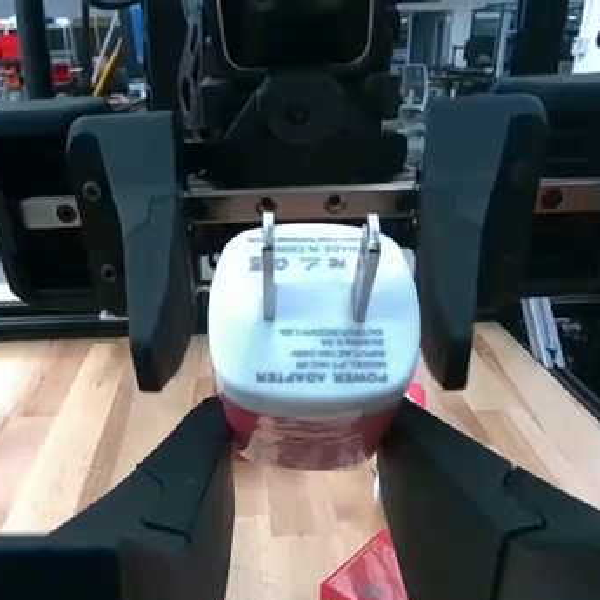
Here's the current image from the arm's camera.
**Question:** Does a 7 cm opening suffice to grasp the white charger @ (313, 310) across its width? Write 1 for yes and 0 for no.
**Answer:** 1

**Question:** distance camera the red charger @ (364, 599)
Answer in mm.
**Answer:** About 281 mm.

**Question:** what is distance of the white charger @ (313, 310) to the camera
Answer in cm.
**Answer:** About 8.0 cm.

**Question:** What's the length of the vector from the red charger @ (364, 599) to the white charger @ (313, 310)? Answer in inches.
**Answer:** About 9.8 in.

